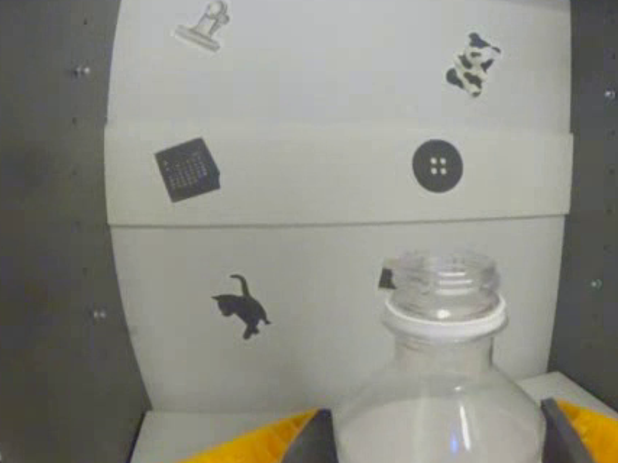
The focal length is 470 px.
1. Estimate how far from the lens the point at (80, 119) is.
0.259 meters
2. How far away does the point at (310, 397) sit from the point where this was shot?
0.370 meters
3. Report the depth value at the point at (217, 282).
0.340 meters
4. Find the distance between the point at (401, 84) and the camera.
0.318 meters
